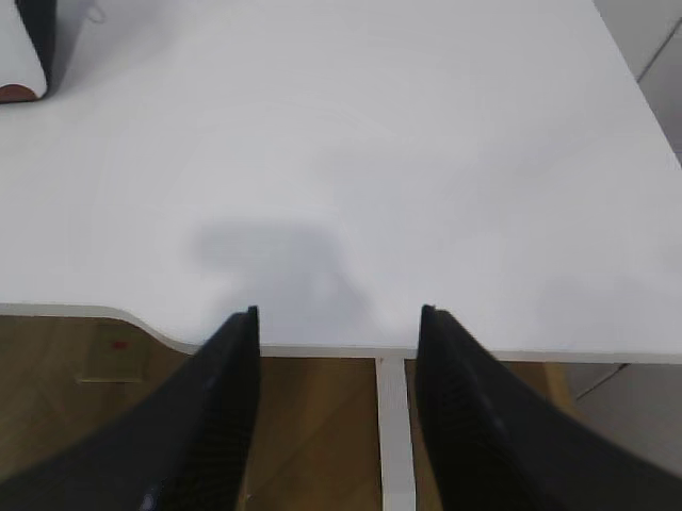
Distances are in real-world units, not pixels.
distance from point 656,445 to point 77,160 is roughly 872 millimetres
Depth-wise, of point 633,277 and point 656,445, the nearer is point 633,277.
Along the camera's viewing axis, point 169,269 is 343 millimetres out.
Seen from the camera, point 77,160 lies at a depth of 387 millimetres.
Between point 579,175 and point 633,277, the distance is 98 millimetres.
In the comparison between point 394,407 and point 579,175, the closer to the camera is point 579,175.
